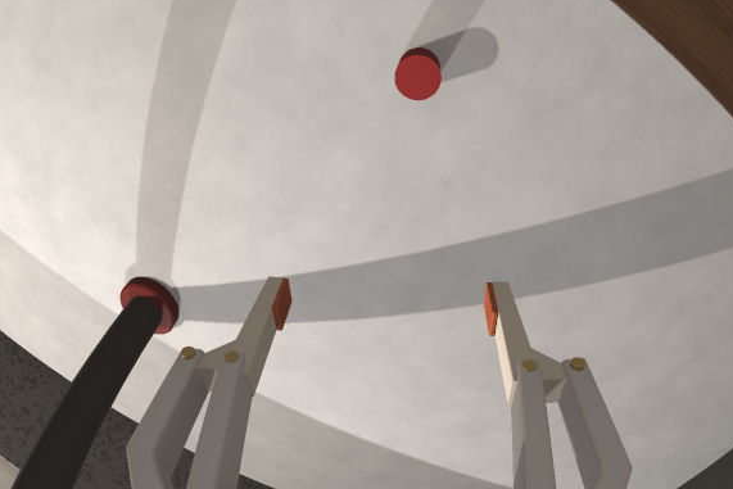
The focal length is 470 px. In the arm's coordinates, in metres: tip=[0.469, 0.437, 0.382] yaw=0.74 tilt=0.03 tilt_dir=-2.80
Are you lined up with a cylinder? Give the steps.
Cylinder: pixel (417, 73)
Going straight down, the gripper lands at: (414, 95)
Error right in the picture ≈ 0.004 m
Error up in the picture ≈ 0.031 m
Picture right, in the arm's axes = (cos(yaw), sin(yaw)) = (cos(0.74), sin(0.74)) = (0.738, 0.674)
Picture up, in the arm's axes = (-sin(yaw), cos(yaw)) = (-0.674, 0.738)
Move = error right × picture right + error up × picture up = 0.004 × (0.738, 0.674) + 0.031 × (-0.674, 0.738) = (-0.018, 0.026) m
New position = tip + move = (0.469, 0.437) + (-0.018, 0.026) = (0.451, 0.463) m
Length of the move = √((-0.018)² + 0.026²) = 0.032 m
Lined up (within 0.02 m)? 0.032 ≥ 0.02, so no
